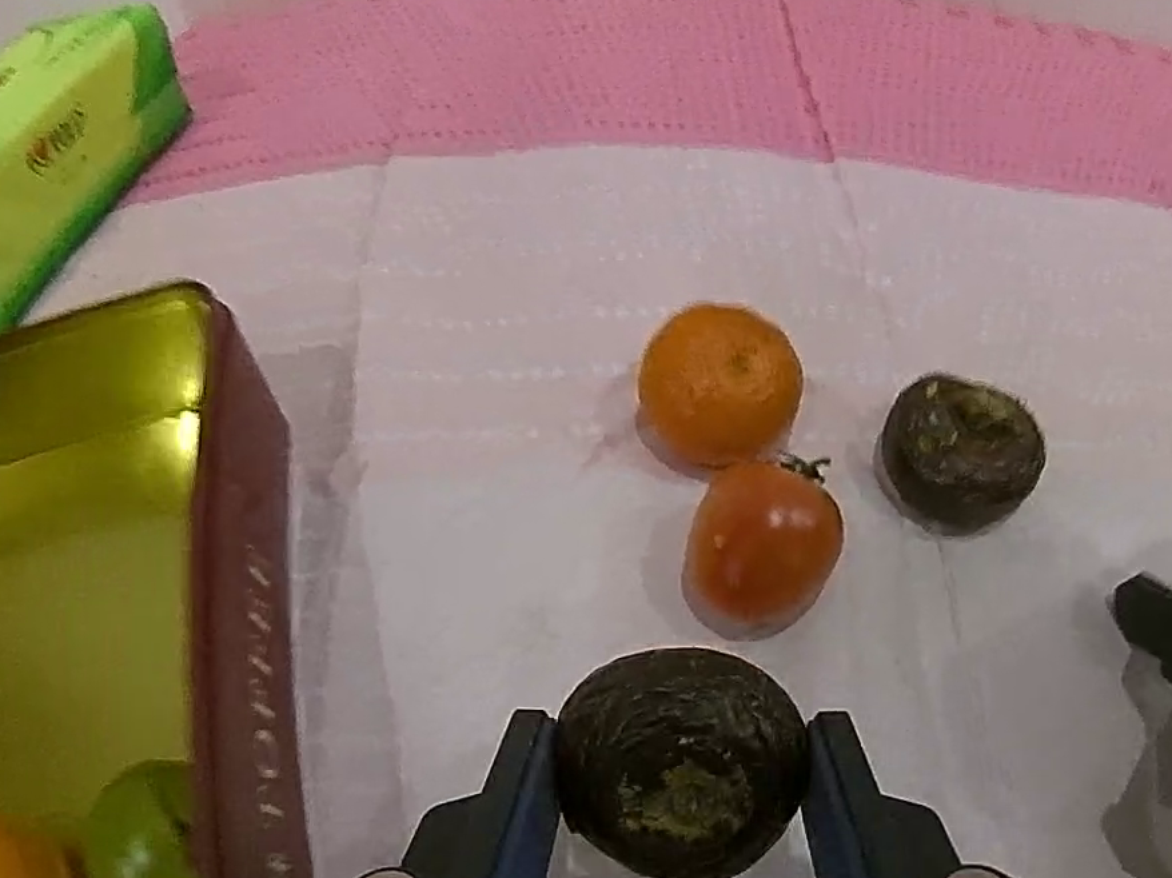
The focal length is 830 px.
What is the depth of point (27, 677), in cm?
15.9
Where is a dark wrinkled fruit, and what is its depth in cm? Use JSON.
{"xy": [678, 778], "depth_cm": 10.6}
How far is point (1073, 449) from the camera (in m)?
0.211
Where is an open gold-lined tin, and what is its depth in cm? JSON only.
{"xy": [20, 446], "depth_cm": 18.3}
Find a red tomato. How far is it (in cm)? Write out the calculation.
Pixel: (760, 545)
Edges: (722, 627), (796, 474)
Span in pixels = sqrt((796 - 722)**2 + (627 - 474)**2) = 170 px
Real span ~ 3.5 cm
Depth = focal length * real span / span in pixels = 830 * 3.5 / 170 = 17.1 cm
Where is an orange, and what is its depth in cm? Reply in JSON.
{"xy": [718, 382], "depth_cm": 18.0}
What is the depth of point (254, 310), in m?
0.220
